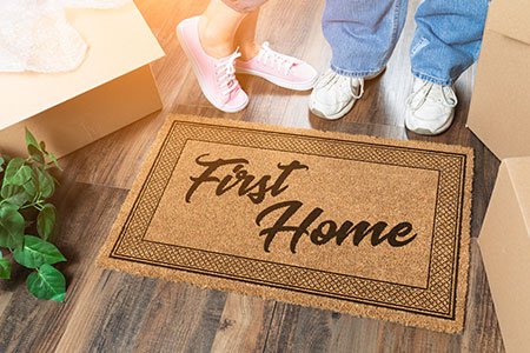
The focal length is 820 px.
Q: Give your best guess for how wide the white sneaker at (335, 94) is.
A: 11 cm.
Q: Tell me the actual length of the coir doormat at (304, 218).
A: 73 cm.
Q: What's the biggest dimension of the pink sneaker at (212, 70)?
A: 25 cm.
Q: I want to know how far the white sneaker at (335, 94) is from the camera.
A: 192 cm.
Q: How far does the camera sit from the coir doormat at (304, 218)?
A: 176 cm.
